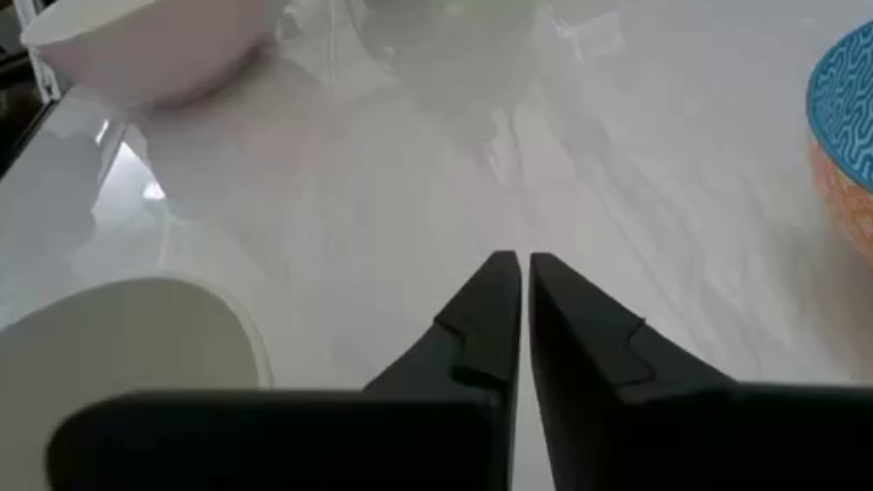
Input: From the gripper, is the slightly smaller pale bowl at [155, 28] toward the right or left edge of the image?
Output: left
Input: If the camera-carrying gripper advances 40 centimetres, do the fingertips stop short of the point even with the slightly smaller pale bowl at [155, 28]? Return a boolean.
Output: false
